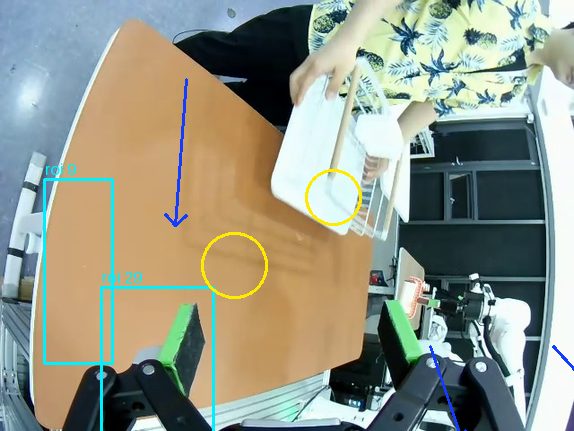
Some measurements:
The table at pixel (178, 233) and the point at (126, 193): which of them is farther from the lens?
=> The table at pixel (178, 233).
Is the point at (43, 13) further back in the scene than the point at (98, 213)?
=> Yes.
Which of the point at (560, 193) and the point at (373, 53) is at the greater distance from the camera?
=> The point at (560, 193).
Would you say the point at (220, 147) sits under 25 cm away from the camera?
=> No.
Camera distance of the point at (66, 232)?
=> 32.9 cm.
